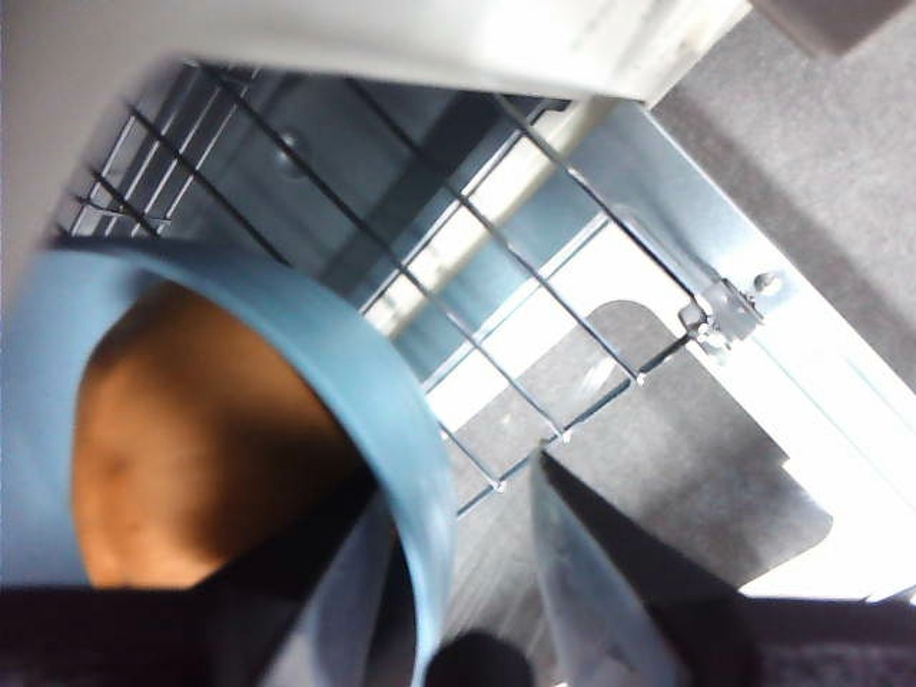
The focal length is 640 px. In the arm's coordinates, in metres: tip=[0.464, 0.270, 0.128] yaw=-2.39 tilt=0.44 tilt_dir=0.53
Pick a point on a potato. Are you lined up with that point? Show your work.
Potato: pixel (188, 431)
Spot straight below the gripper: (469, 465)
Gap right in the image ~ -0.035 m
Gap up in the image ~ 0.016 m
Image right, in the arm's axes = (cos(yaw), sin(yaw)) = (cos(-2.39), sin(-2.39)) = (-0.731, -0.683)
Image up, in the arm's axes = (-sin(yaw), cos(yaw)) = (0.683, -0.731)
Move = gap right * image right + gap up * image up = -0.035 * (-0.731, -0.683) + 0.016 * (0.683, -0.731) = (0.037, 0.012) m
Goal = tip + move = (0.464, 0.270) + (0.037, 0.012) = (0.501, 0.282) m
Length of the move = sqrt(0.037**2 + 0.012**2) = 0.039 m
Lined up (within 0.02 m)? 0.039 >= 0.02, so no
